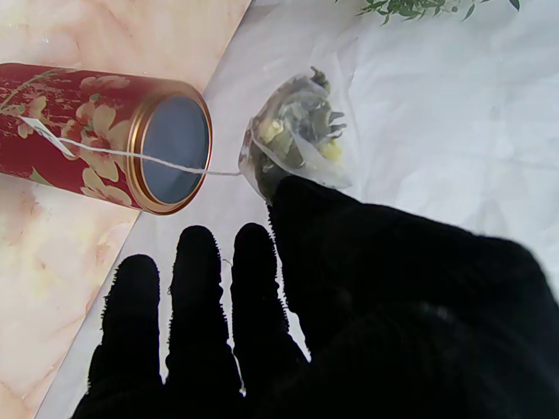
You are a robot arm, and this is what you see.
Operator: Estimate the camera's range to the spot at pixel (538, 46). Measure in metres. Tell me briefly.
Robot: It's about 0.457 m away.
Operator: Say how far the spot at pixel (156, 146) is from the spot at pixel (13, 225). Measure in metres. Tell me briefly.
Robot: My estimate is 0.207 m.
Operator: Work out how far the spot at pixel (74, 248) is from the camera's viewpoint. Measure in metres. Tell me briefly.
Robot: That's 0.375 m.
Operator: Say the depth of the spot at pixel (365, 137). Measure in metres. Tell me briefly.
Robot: That's 0.447 m.
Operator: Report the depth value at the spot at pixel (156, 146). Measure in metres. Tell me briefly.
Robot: I'd say 0.212 m.
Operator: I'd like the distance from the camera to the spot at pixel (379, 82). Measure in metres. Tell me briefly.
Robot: Roughly 0.490 m.
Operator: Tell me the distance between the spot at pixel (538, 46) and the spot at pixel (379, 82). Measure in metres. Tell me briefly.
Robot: roughly 0.214 m
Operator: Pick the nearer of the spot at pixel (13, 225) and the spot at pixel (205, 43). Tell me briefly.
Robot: The spot at pixel (13, 225) sits closer.
